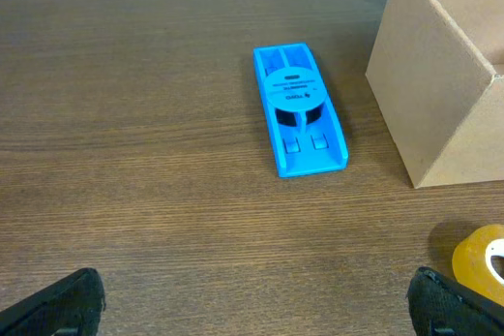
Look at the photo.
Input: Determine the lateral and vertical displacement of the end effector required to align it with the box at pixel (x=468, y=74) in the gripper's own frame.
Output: 0.112 m to the right, 0.046 m up
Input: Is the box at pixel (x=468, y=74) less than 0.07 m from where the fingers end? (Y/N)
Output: N
